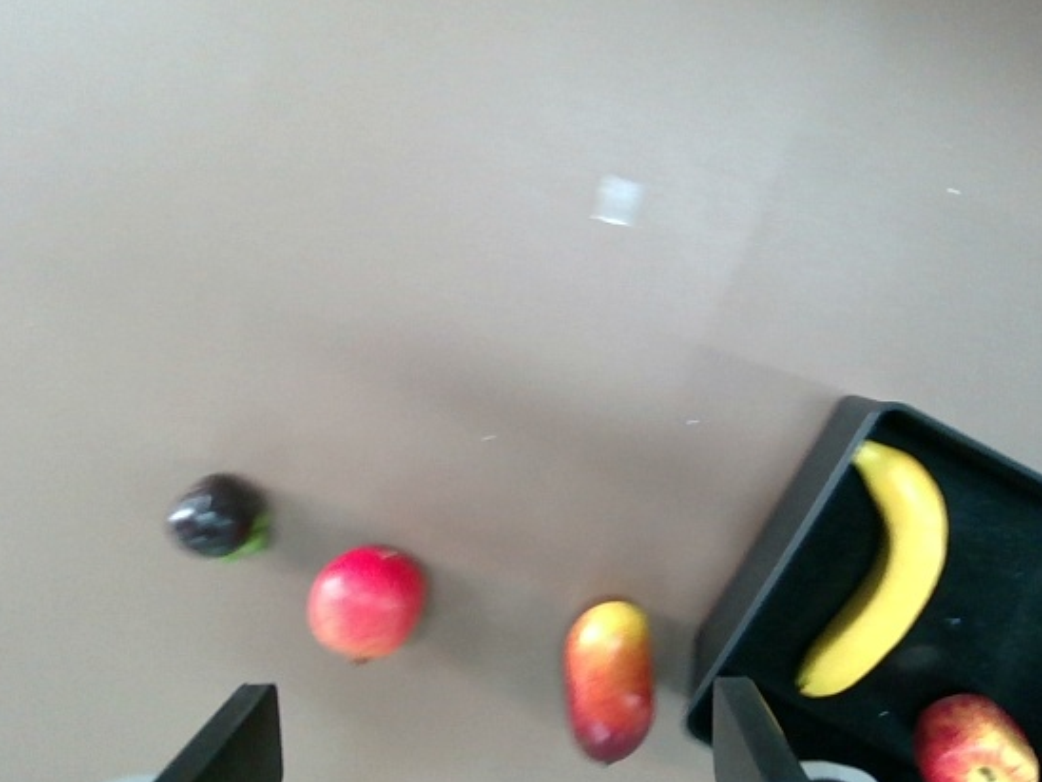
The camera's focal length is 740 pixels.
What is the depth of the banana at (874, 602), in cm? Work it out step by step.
Physical size: about 16.0 cm
Opposite edges: (854, 683), (913, 457)
Size in the image = sqrt((913 - 854)^2 + (683 - 457)^2) = 234 px
Distance = focal length * physical size / size in the image = 740 * 16.0 / 234 = 50.6 cm
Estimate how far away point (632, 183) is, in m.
0.495
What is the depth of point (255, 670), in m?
0.606
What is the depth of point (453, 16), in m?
0.489
